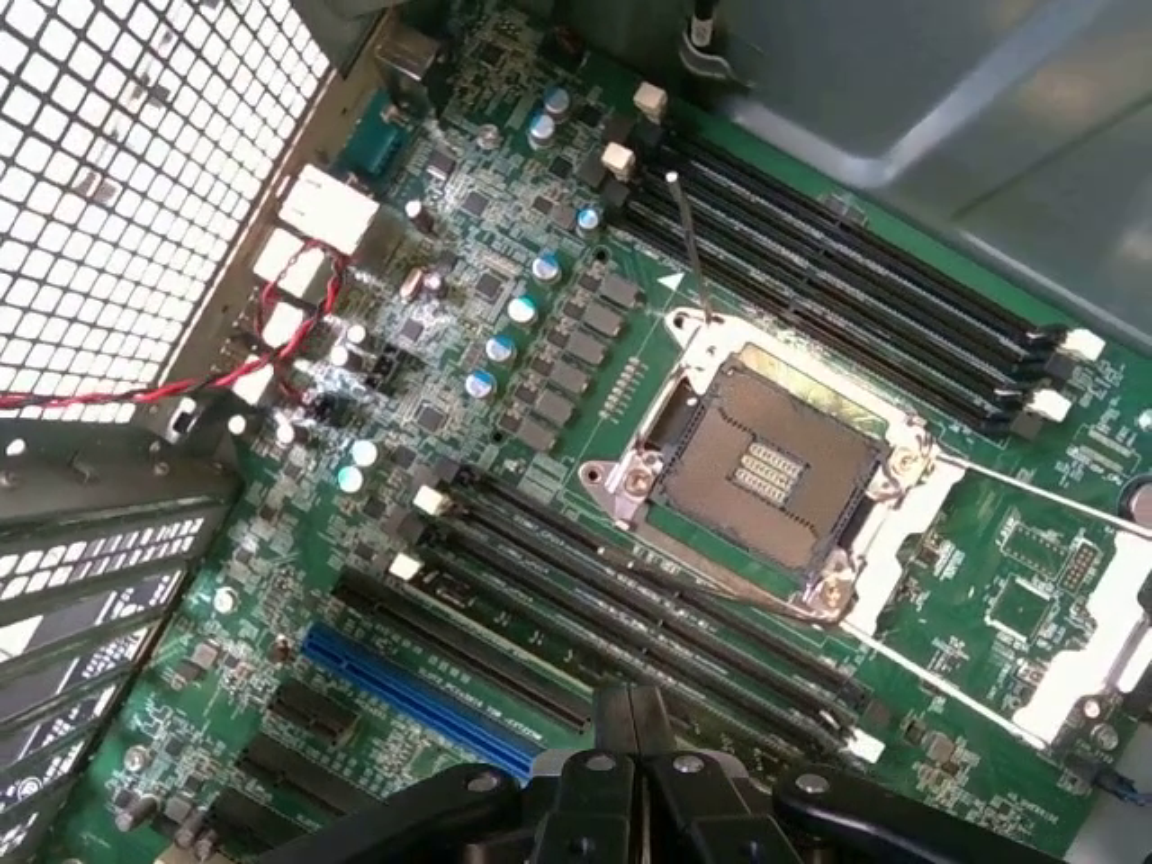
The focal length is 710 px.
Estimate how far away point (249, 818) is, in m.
0.220
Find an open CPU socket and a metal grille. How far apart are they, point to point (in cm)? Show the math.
Open CPU socket: at (776, 467), depth ≈ 22.6 cm
Metal grille: at (128, 179), depth ≈ 14.6 cm
Offset across the image ≈ 16.9 cm
Depth offset = 22.6 - 14.6 = 8.0 cm
Total distance = √(offset across the image² + depth offset²) = √(16.9² + 8.0²) = 18.7 cm
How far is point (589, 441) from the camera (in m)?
0.227
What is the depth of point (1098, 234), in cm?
18.5
